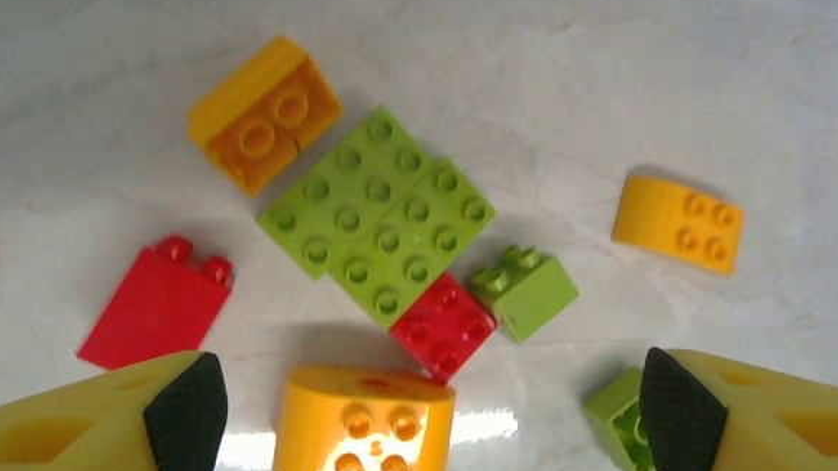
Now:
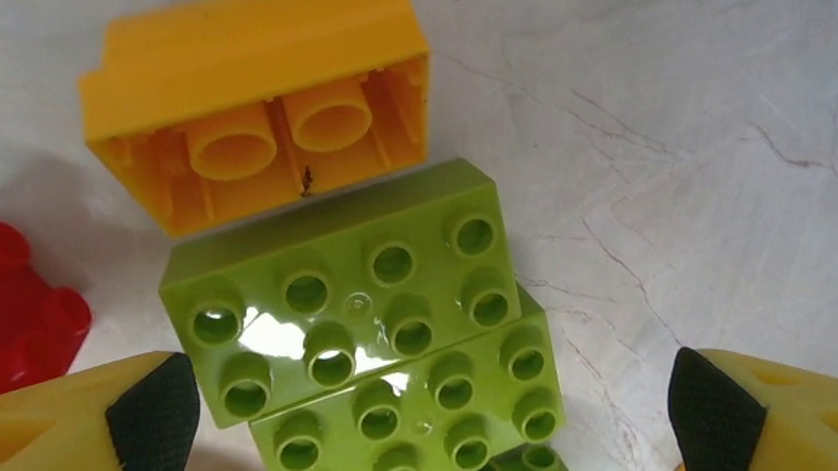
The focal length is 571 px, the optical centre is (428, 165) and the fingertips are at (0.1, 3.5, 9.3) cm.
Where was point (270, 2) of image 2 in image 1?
[240, 68]
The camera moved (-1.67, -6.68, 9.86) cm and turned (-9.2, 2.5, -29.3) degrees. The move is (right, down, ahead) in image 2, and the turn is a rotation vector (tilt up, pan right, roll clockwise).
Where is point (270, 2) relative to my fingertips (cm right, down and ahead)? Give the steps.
In image 1: (240, 68)
Lens distortion: small
With the camera's turn undone = (240, 68) rotated by (9.2, -2.5, 29.3) degrees = (303, -121)
Parallax in y = -121 - 2 = -123 px
Pixels from centre = -121 - 165 = -286 px
Depth = (focal length × move down - pixels from centre × move ahead) / parallax = (571 × (-6.68) - (-286) × 9.86) / (-123) = (-3814.28 - (-2819.96)) / (-123) = -994.32 / (-123) = 8.1 cm
Right of the camera = (x - centre x) × depth / focal length = (270 - 428) × 8.1 / 571 = -2.2 cm
Down from the camera = (y - centre y) × depth / focal length = (2 - 165) × 8.1 / 571 = -2.3 cm
From the fingertips = (right, down, depth) - fingertips = (-2.2, -2.3, 8.1) - (0.1, 3.5, 9.3) = (-2.3, -5.8, -1.2) cm
Is that point where the fingertips would close? no
